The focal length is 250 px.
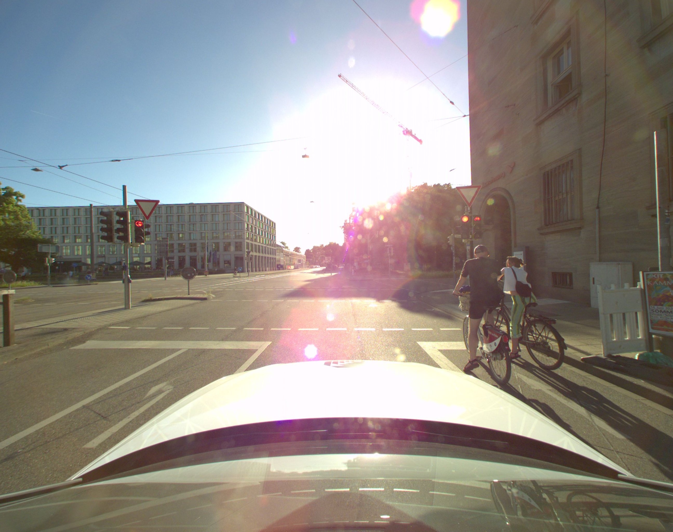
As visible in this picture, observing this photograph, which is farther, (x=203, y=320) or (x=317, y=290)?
(x=317, y=290)

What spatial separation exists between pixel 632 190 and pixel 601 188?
0.82 meters

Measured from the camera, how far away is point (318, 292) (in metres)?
15.0

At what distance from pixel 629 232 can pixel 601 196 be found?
1.29 metres

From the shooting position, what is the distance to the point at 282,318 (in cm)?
755

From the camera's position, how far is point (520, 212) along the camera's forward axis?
34.6 ft

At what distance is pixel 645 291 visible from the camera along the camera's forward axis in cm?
364

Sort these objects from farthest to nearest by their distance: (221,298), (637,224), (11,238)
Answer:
(11,238) → (221,298) → (637,224)

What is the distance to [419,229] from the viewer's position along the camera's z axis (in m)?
41.8

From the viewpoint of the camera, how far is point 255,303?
1040 cm

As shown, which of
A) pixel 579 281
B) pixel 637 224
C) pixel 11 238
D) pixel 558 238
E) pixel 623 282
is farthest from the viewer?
pixel 11 238

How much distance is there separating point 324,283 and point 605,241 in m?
17.6

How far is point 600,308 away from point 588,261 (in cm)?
555

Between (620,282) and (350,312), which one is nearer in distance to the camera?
(620,282)

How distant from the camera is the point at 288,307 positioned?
9.50 meters

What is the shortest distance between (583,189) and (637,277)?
5749 mm

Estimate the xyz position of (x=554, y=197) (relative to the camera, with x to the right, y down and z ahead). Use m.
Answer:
(7.44, -2.32, 8.80)

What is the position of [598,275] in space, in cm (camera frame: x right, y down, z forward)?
(719, 30, 704)

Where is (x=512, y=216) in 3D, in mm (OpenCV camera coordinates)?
(7495, -2070, 11025)

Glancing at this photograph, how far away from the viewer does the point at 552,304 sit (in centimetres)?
803

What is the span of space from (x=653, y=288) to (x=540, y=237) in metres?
6.85

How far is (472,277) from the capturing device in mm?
3722

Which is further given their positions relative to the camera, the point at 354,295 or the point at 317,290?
the point at 317,290
